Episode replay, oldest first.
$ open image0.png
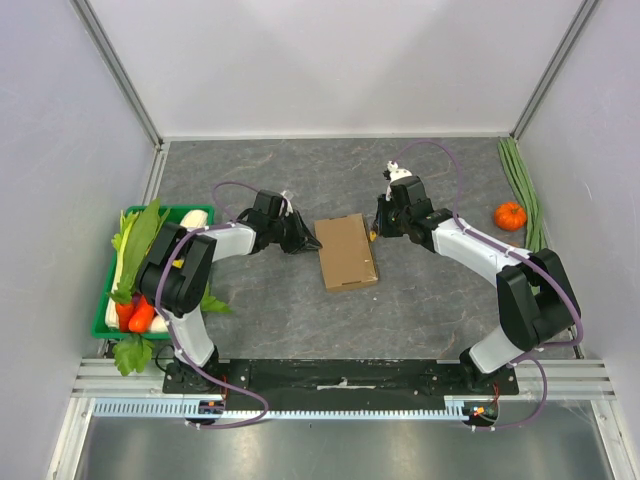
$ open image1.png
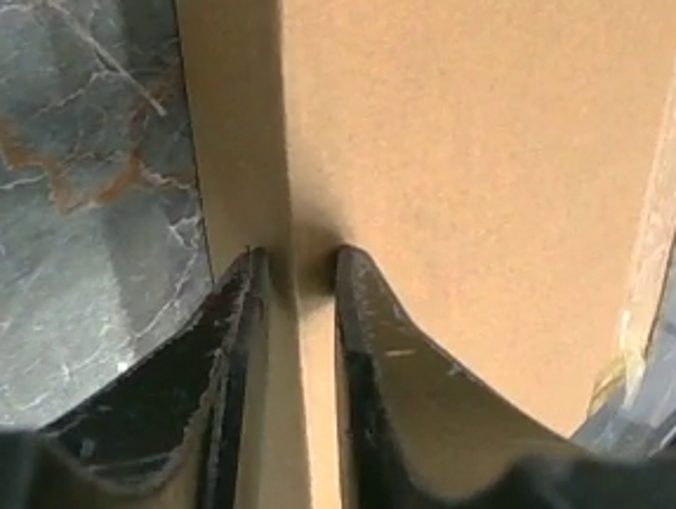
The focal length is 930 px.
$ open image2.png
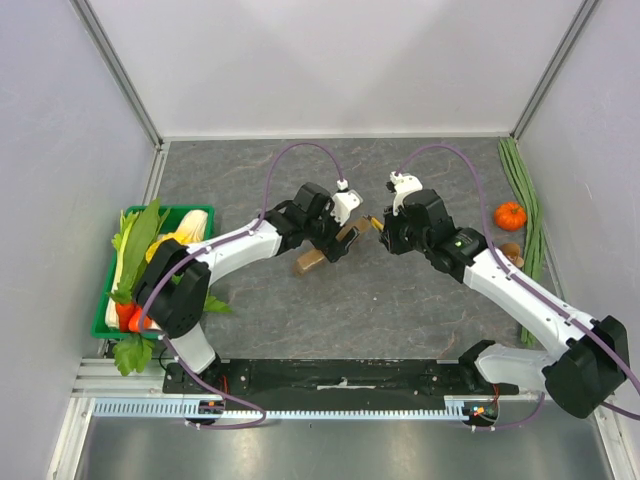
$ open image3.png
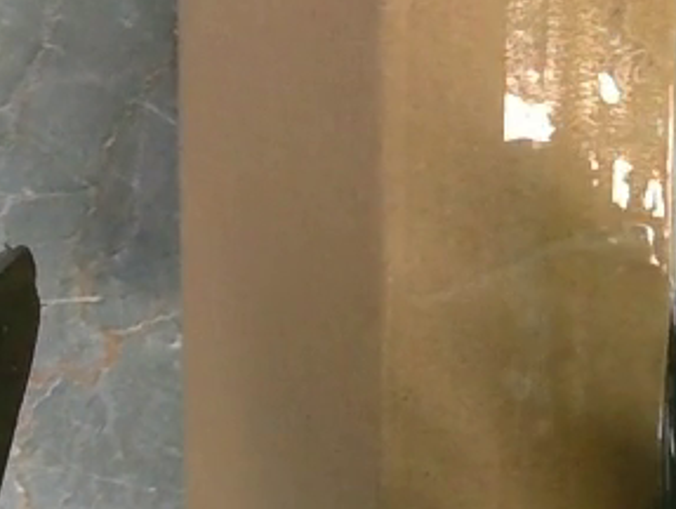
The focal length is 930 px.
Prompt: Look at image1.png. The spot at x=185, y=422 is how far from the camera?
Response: Estimated at 8.2 centimetres.

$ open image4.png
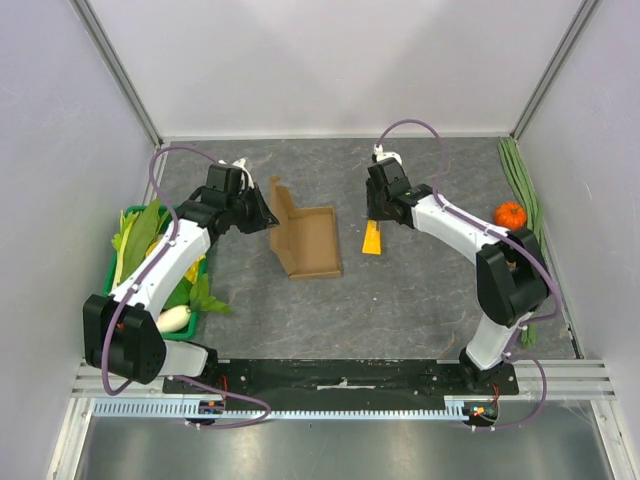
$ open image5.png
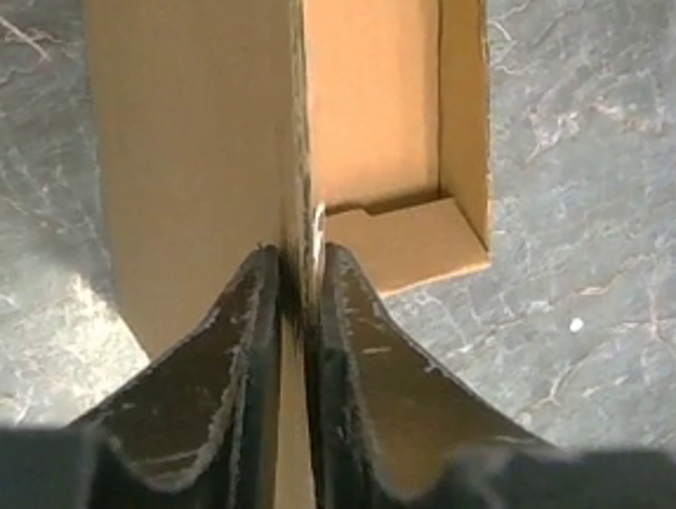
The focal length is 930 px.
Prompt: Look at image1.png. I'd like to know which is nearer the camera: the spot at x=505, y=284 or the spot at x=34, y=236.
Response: It looks like the spot at x=34, y=236 is nearer.

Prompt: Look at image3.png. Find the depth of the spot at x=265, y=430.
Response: Its depth is about 14.6 centimetres.

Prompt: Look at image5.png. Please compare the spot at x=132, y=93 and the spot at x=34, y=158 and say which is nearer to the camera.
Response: The spot at x=132, y=93.

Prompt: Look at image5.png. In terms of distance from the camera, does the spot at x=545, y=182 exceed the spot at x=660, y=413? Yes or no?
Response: No

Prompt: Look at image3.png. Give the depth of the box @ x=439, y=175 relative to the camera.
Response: Somewhere near 9.5 centimetres.

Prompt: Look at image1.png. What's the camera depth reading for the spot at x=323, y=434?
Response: About 16.8 centimetres from the camera.

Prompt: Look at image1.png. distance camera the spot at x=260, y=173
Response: Around 13.6 centimetres.

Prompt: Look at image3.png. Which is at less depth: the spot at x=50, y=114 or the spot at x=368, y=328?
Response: The closer one is the spot at x=368, y=328.

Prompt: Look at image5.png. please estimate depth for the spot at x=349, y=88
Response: That's 32.4 centimetres.

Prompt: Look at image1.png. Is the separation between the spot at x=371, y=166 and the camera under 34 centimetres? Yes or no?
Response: Yes

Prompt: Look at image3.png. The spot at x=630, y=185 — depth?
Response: Depth: 9.8 centimetres.

